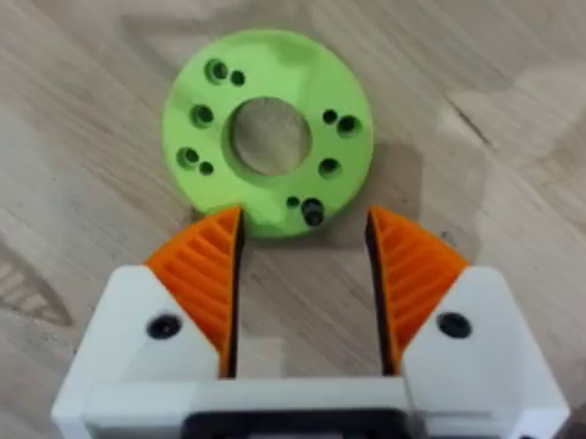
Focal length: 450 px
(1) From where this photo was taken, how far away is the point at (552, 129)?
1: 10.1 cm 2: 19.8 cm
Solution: 2
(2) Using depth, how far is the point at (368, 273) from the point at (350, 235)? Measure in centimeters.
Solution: 2.3 cm
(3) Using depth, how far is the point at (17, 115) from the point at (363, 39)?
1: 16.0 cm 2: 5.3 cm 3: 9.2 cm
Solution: 1
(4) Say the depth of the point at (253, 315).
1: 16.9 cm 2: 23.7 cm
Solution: 2
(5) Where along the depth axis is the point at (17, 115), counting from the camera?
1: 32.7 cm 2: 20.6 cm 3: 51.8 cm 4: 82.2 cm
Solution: 2
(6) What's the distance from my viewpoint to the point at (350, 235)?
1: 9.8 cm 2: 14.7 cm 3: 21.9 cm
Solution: 3
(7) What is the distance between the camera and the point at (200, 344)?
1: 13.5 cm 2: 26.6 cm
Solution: 1
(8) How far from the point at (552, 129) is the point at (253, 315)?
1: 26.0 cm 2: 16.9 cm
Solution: 2
